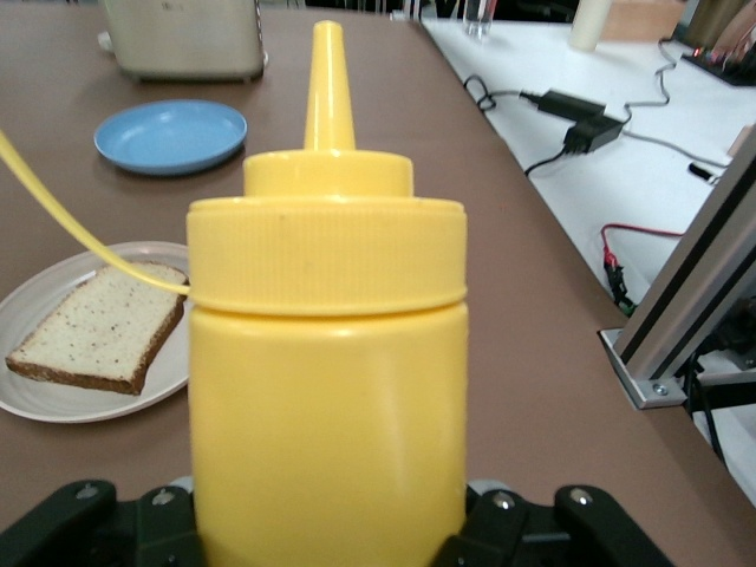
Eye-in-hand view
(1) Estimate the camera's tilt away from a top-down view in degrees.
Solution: 47
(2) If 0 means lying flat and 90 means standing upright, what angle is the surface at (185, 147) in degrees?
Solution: 2
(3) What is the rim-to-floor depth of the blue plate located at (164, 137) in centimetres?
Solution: 1.9
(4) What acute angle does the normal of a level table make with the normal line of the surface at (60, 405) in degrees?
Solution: 22
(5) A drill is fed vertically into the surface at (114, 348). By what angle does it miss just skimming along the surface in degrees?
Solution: 87
